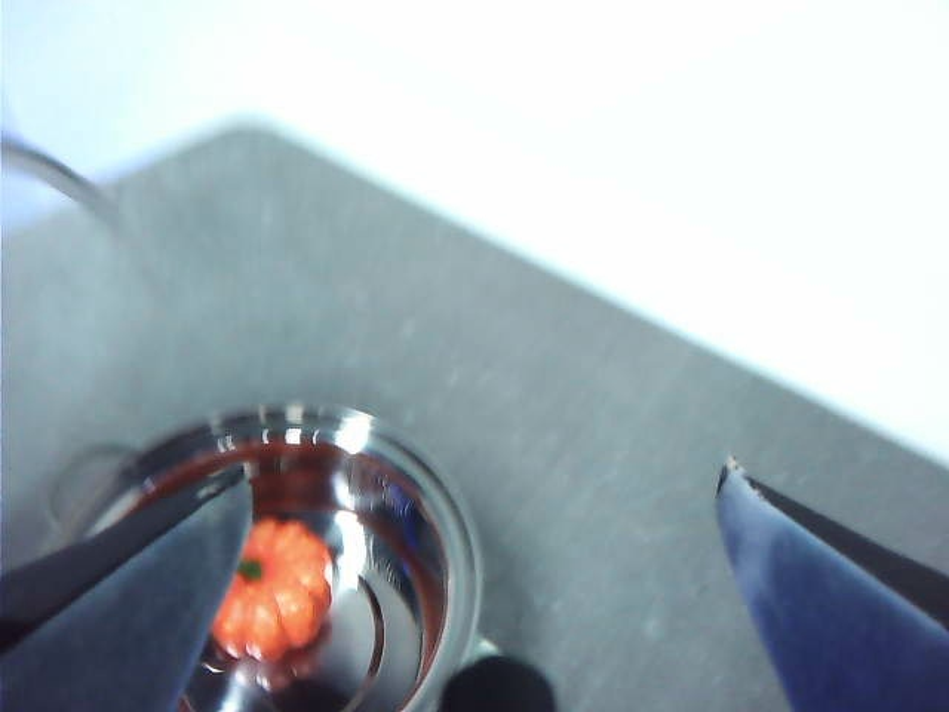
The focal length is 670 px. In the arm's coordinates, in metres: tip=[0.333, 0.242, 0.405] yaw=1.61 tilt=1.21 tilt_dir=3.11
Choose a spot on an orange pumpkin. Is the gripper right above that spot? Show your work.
Orange pumpkin: pixel (272, 586)
Going straight down, the gripper lands: below the picture
Error right in the picture: about -0.074 m
Error up in the picture: about 0.117 m
Picture right, in the arm's axes = (cos(yaw), sin(yaw)) = (cos(1.61), sin(1.61)) = (-0.039, 0.999)
Picture up, in the arm's axes = (-sin(yaw), cos(yaw)) = (-0.999, -0.039)
Move = error right * picture right + error up * picture up = -0.074 * (-0.039, 0.999) + 0.117 * (-0.999, -0.039) = (-0.114, -0.078) m
New position = tip + move = (0.333, 0.242) + (-0.114, -0.078) = (0.219, 0.164) m
Length of the move = sqrt((-0.114)^2 + (-0.078)^2) = 0.138 m
Lined up (within 0.02 m)? 0.138 >= 0.02, so no
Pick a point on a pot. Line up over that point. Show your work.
Pot: pixel (444, 519)
Going straight down, the gripper lands: below the picture
Error right in the picture: about 0.020 m
Error up in the picture: about 0.153 m
Picture right, in the arm's axes = (cos(yaw), sin(yaw)) = (cos(1.61), sin(1.61)) = (-0.039, 0.999)
Picture up, in the arm's axes = (-sin(yaw), cos(yaw)) = (-0.999, -0.039)
Move = error right * picture right + error up * picture up = 0.020 * (-0.039, 0.999) + 0.153 * (-0.999, -0.039) = (-0.154, 0.014) m
New position = tip + move = (0.333, 0.242) + (-0.154, 0.014) = (0.179, 0.256) m
Length of the move = sqrt((-0.154)^2 + 0.014^2) = 0.155 m
Lined up to begin with (within 0.02 m)? 0.155 >= 0.02, so no
